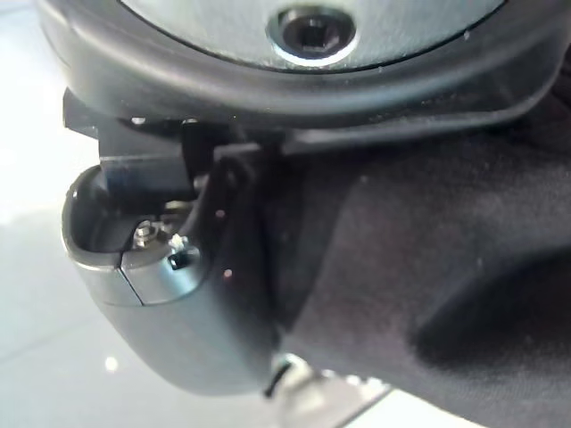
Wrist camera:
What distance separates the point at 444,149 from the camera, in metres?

0.08 m

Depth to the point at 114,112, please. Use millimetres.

58 mm

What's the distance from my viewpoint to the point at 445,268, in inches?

3 in

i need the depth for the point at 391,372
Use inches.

3 in

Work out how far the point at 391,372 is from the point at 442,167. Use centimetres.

6 cm

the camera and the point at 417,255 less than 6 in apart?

Yep

